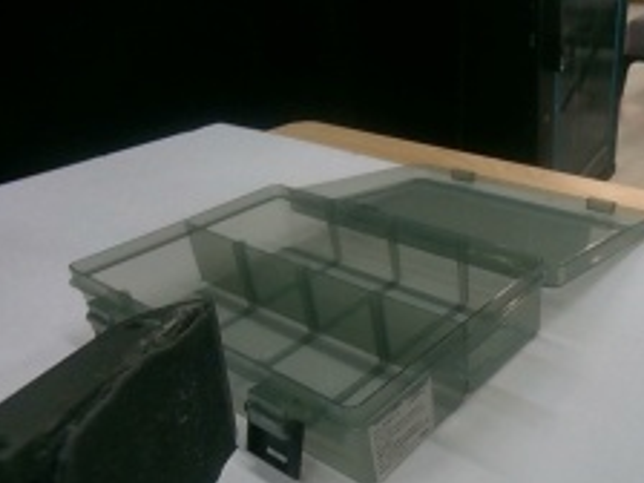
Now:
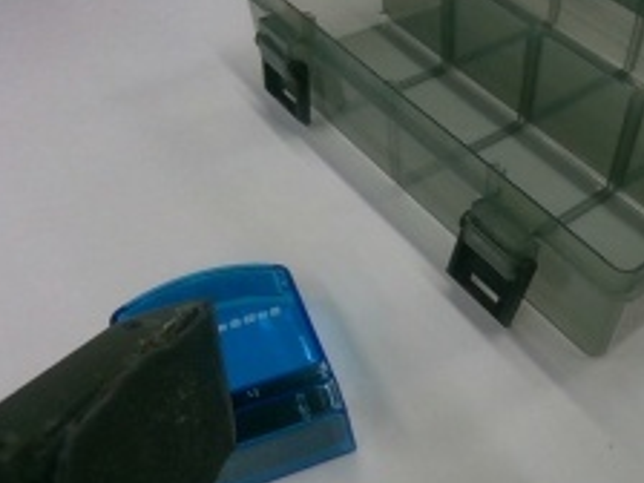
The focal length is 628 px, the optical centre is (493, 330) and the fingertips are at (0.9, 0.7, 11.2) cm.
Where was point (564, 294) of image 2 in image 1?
[343, 445]
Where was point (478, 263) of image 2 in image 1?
[267, 436]
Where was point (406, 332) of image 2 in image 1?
out of view
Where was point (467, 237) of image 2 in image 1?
[251, 417]
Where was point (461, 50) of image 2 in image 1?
[263, 293]
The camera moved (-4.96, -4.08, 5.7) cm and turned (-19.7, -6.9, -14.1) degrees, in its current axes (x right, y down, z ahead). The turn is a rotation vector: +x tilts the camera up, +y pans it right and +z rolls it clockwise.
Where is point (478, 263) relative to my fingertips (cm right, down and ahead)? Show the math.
Same point in image 1: (267, 436)
Lens distortion: small
Without the rotation = (267, 436) rotated by (19.7, 6.9, 14.1) degrees = (354, 172)
Shift in x = 354 - 478 = -124 px
Pixels from centre = 354 - 493 = -139 px
Depth = (focal length × move right - pixels from centre × move ahead) / shift = (628 × (-4.96) - (-139) × 5.7) / (-124) = (-3114.88 - (-792.3)) / (-124) = -2322.58 / (-124) = 18.7 cm
Right of the camera = (x - centre x) × depth / focal length = (478 - 493) × 18.7 / 628 = -0.4 cm
Down from the camera = (y - centre y) × depth / focal length = (263 - 330) × 18.7 / 628 = -2.0 cm
From the fingertips = (right, down, depth) - fingertips = (-0.4, -2.0, 18.7) - (0.9, 0.7, 11.2) = (-1.3, -2.7, 7.5) cm
Between the fingers? no
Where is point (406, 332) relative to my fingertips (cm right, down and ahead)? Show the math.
Same point in image 1: out of view, so can't triangulate
Depth ≈ 18.6 cm
Right of the camera = (x - centre x) × depth / focal length = (406 - 493) × 18.6 / 628 = -2.6 cm
Down from the camera = (y - centre y) × depth / focal length = (332 - 330) × 18.6 / 628 = 0.1 cm
From the fingertips = (right, down, depth) - fingertips = (-2.6, 0.1, 18.6) - (0.9, 0.7, 11.2) = (-3.5, -0.6, 7.4) cm
Between the fingers? no
